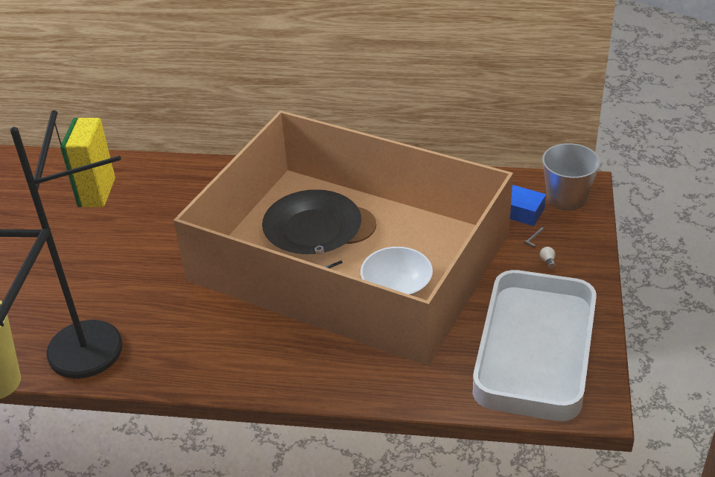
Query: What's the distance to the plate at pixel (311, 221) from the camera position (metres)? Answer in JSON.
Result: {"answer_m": 1.63}
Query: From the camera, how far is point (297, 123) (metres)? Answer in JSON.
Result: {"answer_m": 1.66}
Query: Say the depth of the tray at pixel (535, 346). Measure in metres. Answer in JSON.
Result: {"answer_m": 1.42}
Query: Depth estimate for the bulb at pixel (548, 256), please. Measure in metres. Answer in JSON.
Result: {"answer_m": 1.53}
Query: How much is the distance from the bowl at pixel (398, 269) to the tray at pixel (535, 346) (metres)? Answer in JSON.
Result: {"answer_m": 0.24}
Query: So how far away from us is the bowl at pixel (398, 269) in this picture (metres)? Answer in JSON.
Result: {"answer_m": 1.54}
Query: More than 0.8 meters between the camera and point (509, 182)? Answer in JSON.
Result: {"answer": true}
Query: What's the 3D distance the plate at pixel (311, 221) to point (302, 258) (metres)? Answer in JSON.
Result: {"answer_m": 0.08}
